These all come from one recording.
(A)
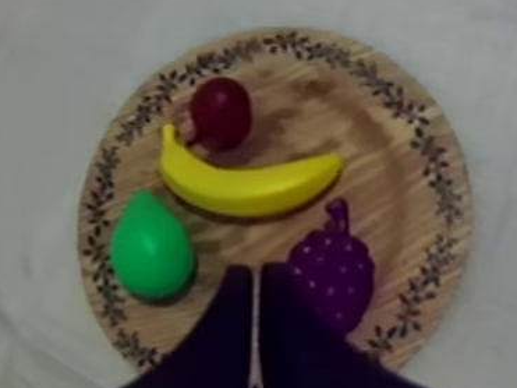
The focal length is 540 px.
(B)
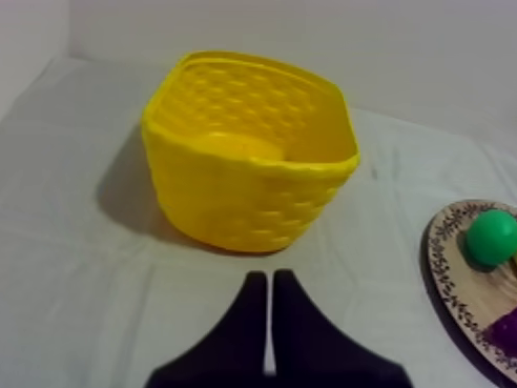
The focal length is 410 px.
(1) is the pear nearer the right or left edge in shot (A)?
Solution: left
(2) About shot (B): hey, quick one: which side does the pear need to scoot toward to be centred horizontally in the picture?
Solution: left
